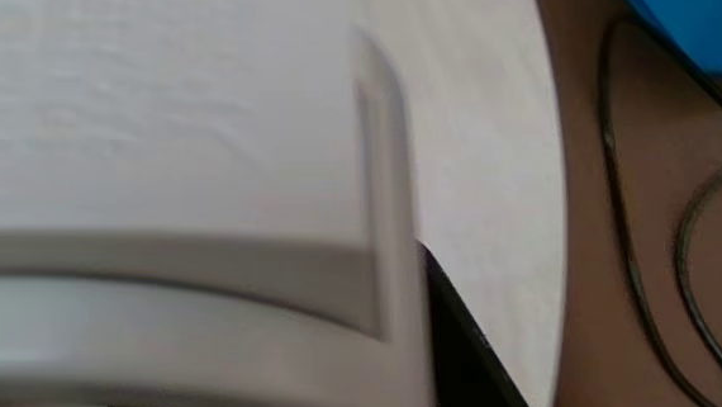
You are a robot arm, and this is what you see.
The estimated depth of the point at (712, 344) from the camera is 0.52 m.
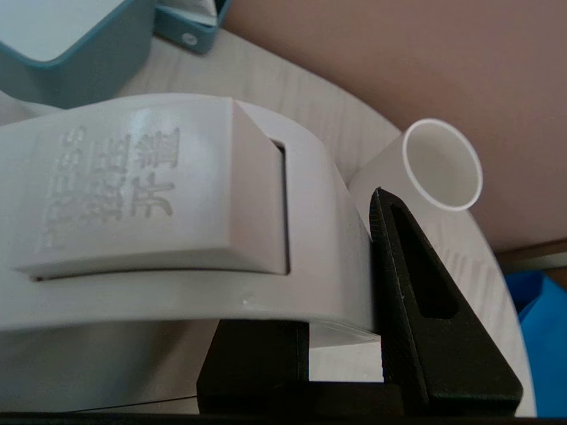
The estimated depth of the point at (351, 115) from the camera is 0.40 m.
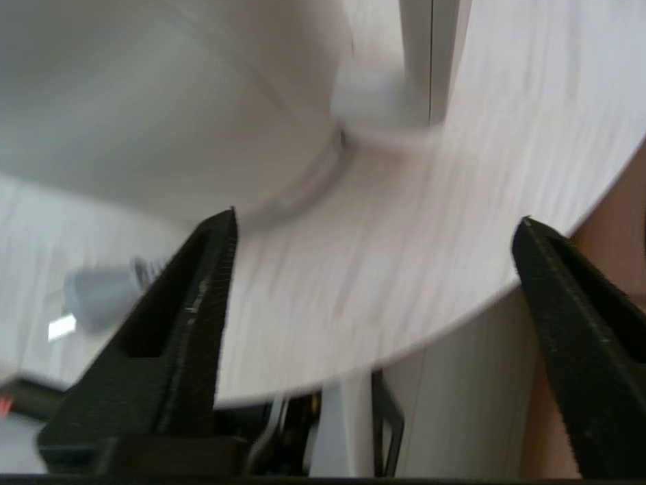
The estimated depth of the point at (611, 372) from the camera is 0.07 m.
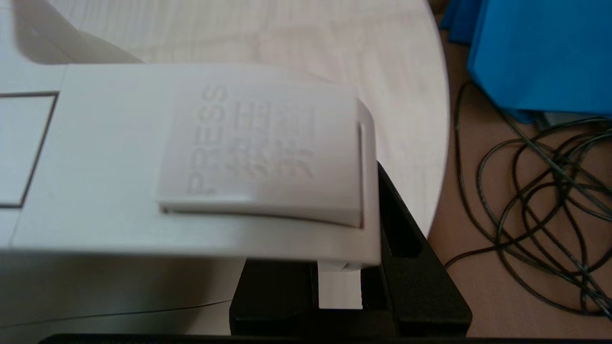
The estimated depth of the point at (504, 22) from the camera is 0.43 m.
